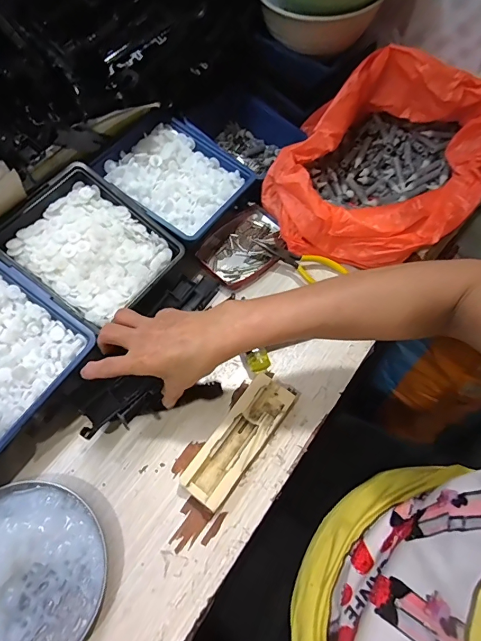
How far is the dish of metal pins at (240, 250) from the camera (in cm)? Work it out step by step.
Edges: (212, 274), (274, 222)
Actual size ≈ 10.5 cm
Size in the image = sqrt((274 - 212)^2 + (274 - 222)^2) = 81 px
Focal length ≈ 410 px
Distance = focal length * actual size / size in the image = 410 * 10.5 / 81 = 53.1 cm
